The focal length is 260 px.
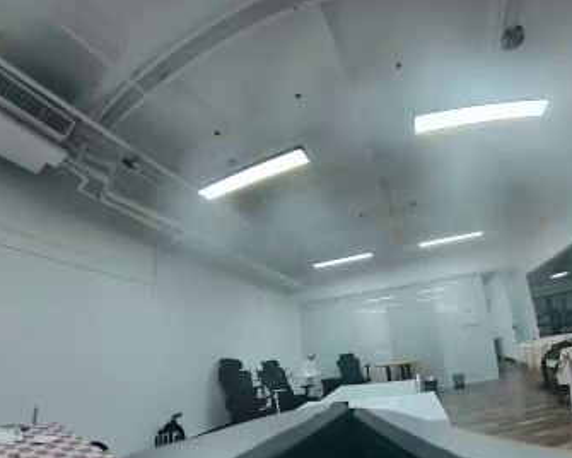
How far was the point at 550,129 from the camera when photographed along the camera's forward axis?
243.9 centimetres

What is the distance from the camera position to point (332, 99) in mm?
2854

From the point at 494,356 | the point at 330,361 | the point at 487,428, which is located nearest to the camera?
the point at 487,428

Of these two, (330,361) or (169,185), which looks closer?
(169,185)

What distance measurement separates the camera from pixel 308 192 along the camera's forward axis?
452.2 centimetres

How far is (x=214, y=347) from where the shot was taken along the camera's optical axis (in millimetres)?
3992

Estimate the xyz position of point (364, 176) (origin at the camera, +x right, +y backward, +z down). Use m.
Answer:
(1.242, -4.102, -0.880)

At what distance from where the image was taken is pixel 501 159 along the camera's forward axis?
332.6cm

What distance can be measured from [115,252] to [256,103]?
2.426m

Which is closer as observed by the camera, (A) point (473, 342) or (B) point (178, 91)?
(B) point (178, 91)

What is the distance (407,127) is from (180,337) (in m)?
4.269

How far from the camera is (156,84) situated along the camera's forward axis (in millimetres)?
2306

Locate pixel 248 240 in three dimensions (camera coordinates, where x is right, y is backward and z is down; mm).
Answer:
(-799, -5596, 225)

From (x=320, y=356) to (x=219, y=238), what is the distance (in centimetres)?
364.7

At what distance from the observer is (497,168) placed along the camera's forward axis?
3.532 m

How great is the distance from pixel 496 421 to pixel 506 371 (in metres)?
3.147

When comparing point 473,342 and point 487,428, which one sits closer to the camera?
point 487,428

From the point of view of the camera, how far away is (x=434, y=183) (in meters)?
4.161

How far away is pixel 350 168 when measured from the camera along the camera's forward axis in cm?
392.2

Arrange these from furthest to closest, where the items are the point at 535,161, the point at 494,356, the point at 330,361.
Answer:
the point at 330,361 → the point at 494,356 → the point at 535,161

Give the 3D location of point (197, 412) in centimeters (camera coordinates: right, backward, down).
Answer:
(-145.0, -323.8, 260.2)

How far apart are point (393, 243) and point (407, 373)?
10.268 ft

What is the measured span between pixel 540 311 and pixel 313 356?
539.8 cm
